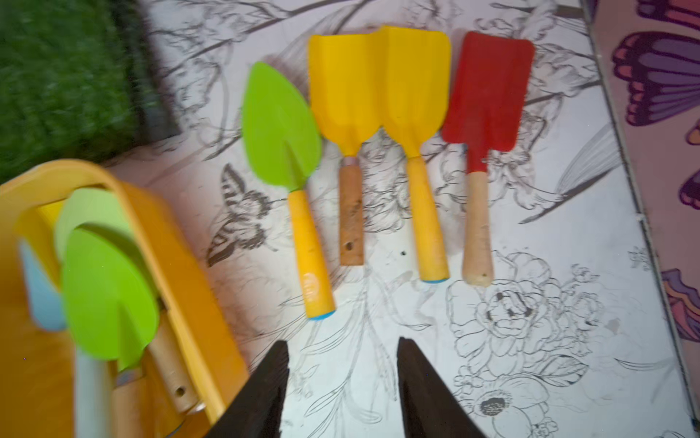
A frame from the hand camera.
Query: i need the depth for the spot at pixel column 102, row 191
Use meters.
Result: 0.197 meters
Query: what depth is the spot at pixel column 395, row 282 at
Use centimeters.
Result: 22.9 centimeters
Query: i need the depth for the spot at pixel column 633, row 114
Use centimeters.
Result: 23.6 centimeters
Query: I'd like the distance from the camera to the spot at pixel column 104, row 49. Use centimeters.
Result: 21.0 centimeters
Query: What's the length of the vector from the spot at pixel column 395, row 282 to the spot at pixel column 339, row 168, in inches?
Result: 4.4 inches
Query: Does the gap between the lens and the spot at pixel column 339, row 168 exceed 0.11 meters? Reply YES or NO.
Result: YES
